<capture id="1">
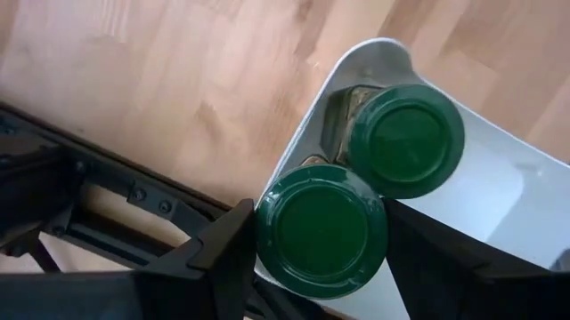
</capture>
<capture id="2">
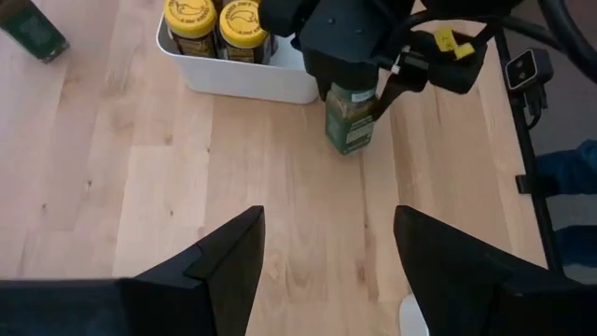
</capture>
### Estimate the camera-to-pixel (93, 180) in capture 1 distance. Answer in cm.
About 20.7cm from the camera.

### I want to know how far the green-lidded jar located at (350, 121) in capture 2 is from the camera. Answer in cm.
The depth is 30.4cm.

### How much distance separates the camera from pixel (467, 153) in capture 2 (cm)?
Roughly 40.6cm.

